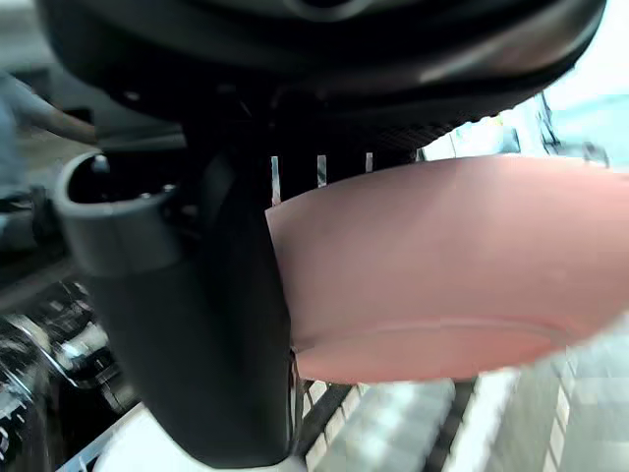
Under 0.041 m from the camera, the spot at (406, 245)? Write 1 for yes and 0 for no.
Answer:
0
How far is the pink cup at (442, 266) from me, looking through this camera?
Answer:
approx. 7.9 cm
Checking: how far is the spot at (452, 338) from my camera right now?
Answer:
approx. 9.7 cm
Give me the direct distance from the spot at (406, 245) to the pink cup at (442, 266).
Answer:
approx. 1.1 cm
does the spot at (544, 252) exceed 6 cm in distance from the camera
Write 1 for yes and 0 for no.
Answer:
1
